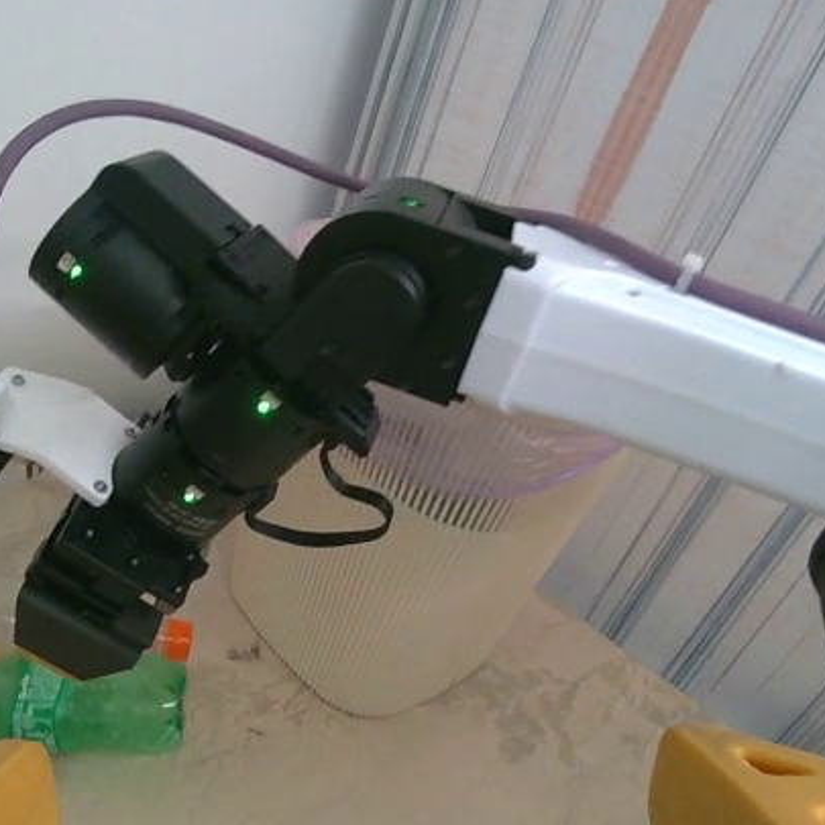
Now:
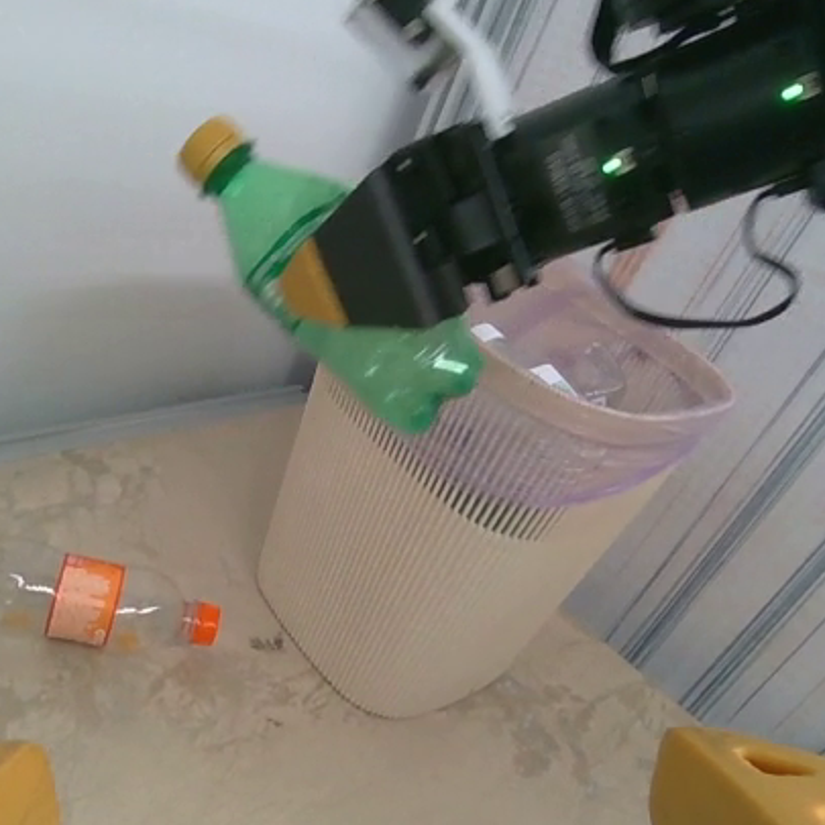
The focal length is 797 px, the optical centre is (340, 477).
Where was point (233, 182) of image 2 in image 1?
moved
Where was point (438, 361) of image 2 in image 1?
moved
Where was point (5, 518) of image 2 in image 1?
out of view
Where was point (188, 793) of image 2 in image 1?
[172, 811]
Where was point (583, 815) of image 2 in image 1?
[571, 796]
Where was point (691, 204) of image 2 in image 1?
moved
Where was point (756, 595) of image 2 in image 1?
[729, 562]
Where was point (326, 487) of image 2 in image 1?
[288, 494]
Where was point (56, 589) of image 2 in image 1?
hidden
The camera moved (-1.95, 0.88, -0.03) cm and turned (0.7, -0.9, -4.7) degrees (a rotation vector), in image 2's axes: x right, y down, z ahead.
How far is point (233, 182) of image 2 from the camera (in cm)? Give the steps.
In image 1: it moved, so can't triangulate
Depth by eye ≈ 34.0 cm
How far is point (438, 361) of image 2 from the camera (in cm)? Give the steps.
In image 1: it moved, so can't triangulate
Depth by eye ≈ 34.1 cm
